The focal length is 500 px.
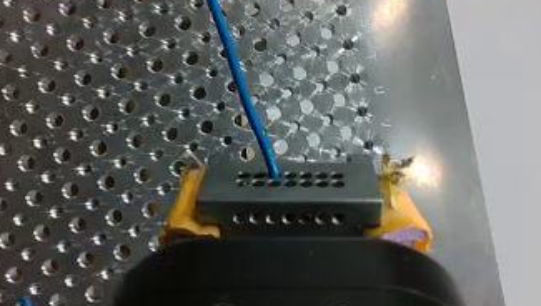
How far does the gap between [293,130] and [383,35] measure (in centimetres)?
7.7

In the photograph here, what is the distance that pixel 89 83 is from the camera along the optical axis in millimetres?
286

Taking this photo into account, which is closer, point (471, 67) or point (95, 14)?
point (95, 14)

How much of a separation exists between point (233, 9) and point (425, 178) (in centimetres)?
15.0

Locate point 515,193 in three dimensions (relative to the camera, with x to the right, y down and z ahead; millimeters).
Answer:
(155, 26, 311)

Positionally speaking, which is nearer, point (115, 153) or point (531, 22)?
point (115, 153)

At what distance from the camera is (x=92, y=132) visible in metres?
0.286

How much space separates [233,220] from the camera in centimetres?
11.5

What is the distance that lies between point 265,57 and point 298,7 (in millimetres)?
35

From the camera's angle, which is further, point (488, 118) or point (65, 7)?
point (488, 118)

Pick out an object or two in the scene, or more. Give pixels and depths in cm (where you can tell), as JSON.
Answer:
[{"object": "connector", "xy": [287, 193], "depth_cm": 11.3}, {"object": "blue cable", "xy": [232, 60]}]

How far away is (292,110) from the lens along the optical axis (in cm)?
29.1

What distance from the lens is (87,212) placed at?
28.7 centimetres

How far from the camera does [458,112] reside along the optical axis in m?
0.295

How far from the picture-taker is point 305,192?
0.114 metres

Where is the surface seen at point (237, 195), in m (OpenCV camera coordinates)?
(-0.008, 0.010, 0.114)

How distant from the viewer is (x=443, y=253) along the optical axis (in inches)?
11.60

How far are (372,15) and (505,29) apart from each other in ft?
0.288
